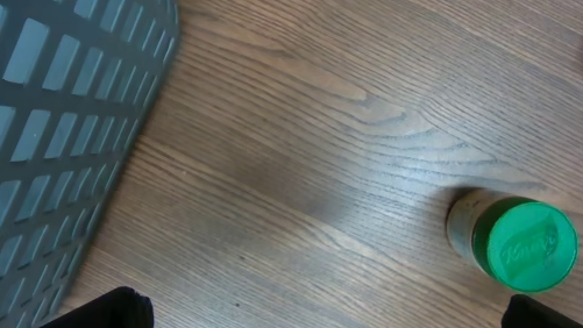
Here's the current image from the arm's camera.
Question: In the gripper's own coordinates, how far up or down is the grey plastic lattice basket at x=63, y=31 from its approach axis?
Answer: 6 centimeters up

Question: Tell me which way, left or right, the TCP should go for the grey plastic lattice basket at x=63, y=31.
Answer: Left

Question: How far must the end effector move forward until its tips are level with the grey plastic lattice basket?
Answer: Around 11 centimeters

